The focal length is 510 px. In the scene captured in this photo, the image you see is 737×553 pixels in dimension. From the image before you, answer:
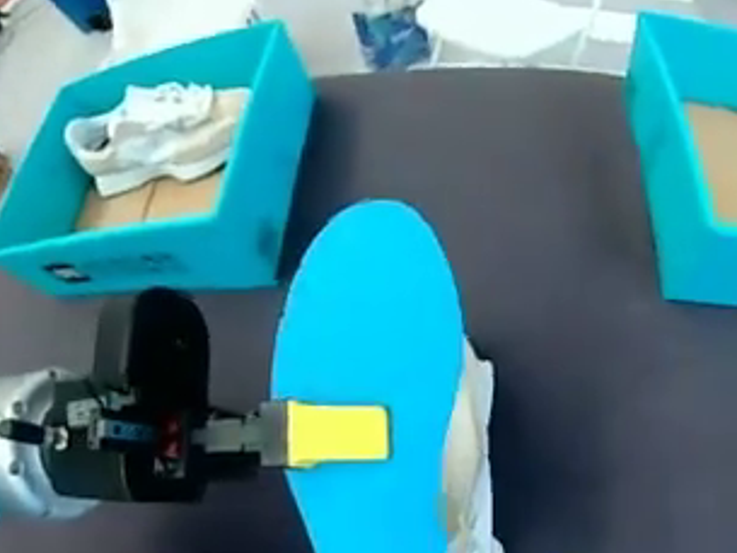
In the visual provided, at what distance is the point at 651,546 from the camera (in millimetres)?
356

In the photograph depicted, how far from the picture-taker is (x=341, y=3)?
213.1cm

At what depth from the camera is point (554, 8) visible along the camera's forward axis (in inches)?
47.78

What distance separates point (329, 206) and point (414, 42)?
1.357 m

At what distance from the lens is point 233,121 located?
23.75 inches

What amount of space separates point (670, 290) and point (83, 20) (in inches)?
131.60

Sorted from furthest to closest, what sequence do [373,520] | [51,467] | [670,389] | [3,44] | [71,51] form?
[3,44] > [71,51] > [670,389] > [51,467] > [373,520]

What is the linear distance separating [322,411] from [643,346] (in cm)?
37.5

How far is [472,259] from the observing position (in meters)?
0.516

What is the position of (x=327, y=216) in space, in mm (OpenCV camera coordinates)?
(-46, -70, 578)

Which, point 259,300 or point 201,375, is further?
point 259,300

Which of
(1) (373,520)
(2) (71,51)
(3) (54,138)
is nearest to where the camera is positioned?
(1) (373,520)

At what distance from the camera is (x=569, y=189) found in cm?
53.1

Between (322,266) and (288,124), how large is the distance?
383 millimetres

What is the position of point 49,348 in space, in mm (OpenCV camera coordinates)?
(-437, 77, 596)

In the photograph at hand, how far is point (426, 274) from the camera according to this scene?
231 millimetres

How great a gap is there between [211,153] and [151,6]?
4.371 feet

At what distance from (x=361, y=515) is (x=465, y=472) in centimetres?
15.0

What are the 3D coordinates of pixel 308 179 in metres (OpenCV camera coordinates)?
(-0.072, -0.119, 0.609)

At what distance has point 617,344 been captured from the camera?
0.446 m

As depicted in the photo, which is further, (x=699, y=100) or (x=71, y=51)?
(x=71, y=51)

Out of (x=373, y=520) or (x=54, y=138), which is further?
(x=54, y=138)

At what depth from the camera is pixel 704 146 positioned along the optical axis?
0.520m
